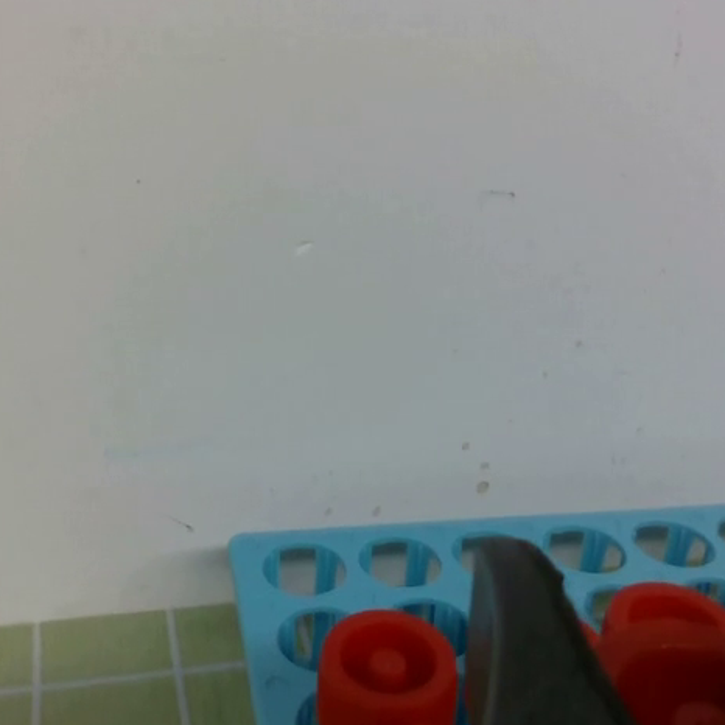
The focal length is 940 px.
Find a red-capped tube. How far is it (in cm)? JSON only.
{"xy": [386, 665], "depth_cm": 19.5}
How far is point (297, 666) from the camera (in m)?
0.274
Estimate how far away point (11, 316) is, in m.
0.300
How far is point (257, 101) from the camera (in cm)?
28.3
